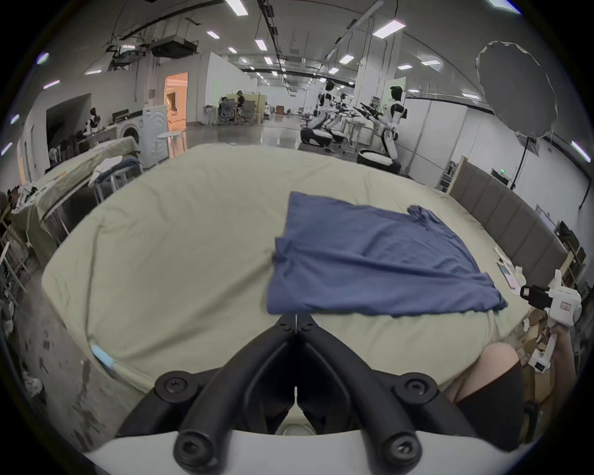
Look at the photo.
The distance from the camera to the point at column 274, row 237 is 34.2 centimeters.
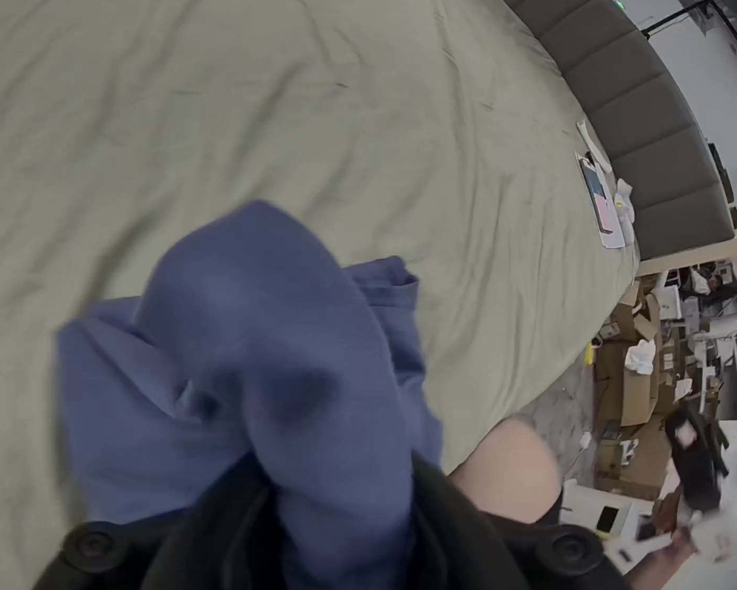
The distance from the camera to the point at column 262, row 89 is 19.8 centimeters.
